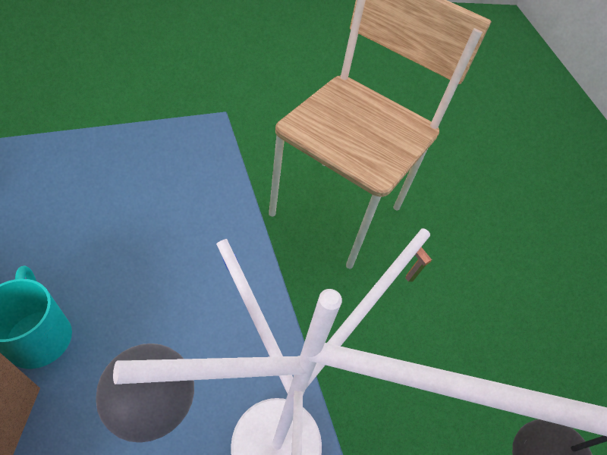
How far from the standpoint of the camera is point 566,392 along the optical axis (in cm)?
155.7

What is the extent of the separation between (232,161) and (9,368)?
458 mm

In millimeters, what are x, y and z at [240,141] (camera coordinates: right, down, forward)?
(-286, -393, 2077)

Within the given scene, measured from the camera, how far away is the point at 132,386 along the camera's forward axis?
25.3 cm

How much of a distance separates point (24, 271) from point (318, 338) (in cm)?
45.6

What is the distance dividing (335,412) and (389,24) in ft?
4.067

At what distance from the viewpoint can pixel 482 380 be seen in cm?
24.4

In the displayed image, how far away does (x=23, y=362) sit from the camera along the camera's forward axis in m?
0.538

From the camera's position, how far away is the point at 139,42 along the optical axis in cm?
242.2

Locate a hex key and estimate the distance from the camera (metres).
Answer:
(419, 265), 0.430 metres

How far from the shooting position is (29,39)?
2.321 metres

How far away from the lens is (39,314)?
0.594m

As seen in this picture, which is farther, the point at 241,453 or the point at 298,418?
the point at 241,453

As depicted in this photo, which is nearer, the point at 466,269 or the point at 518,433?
the point at 518,433

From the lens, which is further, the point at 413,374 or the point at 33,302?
the point at 33,302

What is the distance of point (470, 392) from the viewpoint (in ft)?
0.793

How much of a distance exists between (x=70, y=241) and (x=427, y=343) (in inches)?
50.23

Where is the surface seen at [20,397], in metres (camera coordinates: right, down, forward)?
(-0.312, 0.188, 0.501)

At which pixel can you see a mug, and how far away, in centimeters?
(24, 315), 58.7 centimeters

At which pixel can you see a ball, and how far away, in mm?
[143,400], 251 mm
